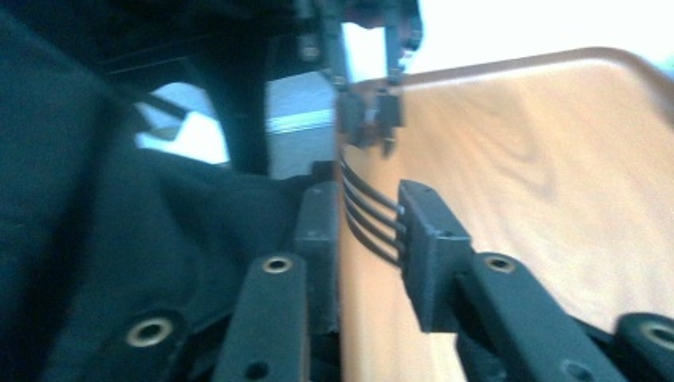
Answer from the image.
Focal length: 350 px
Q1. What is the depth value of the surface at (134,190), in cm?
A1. 23.9 centimeters

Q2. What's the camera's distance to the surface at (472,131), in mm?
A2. 280 millimeters

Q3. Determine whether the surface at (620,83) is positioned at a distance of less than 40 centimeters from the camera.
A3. yes

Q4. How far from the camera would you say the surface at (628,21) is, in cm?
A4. 34.7 centimeters

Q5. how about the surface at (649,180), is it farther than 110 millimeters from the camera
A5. yes

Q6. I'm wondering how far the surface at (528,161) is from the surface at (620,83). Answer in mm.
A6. 125 millimeters

